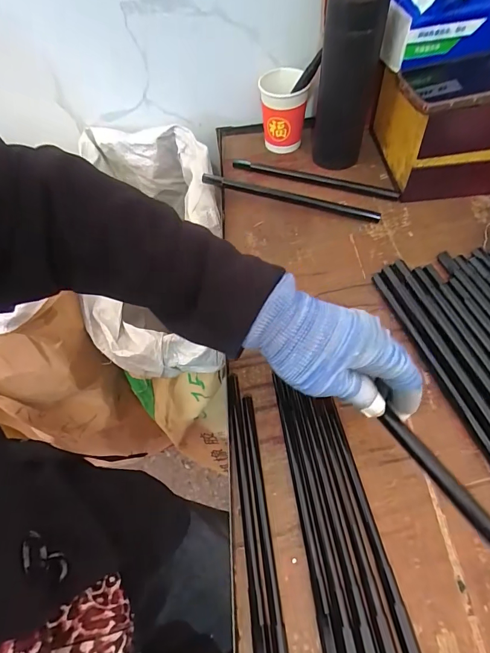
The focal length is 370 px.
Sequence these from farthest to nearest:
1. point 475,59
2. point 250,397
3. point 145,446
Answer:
1. point 145,446
2. point 475,59
3. point 250,397

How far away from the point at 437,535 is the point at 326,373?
0.154 meters

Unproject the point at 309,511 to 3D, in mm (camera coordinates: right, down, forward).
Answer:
(49, 141, 280)

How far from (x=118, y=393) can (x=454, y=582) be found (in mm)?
500

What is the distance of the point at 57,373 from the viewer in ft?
1.651

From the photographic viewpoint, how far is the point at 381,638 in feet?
0.761

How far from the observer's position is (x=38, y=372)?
1.633 feet

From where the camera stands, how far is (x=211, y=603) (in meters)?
0.364

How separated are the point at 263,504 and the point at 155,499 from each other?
179mm

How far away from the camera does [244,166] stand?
1.693 ft

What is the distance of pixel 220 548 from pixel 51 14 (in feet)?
2.815

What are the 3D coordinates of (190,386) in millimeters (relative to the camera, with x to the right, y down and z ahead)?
(-80, 89, 547)

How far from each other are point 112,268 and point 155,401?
1.125 ft

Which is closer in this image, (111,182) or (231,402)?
(111,182)

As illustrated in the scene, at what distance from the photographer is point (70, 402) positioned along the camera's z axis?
60.1 cm

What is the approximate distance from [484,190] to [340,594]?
0.472 metres

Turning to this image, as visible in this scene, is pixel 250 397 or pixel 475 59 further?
pixel 475 59

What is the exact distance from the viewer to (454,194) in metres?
0.461

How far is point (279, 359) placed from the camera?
9.54 inches

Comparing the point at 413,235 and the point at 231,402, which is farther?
the point at 413,235

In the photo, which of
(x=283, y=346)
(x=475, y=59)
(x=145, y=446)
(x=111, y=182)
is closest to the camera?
(x=283, y=346)

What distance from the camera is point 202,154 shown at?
515 mm

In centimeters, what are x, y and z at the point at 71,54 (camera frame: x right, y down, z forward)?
(-33.8, -53.0, 71.4)
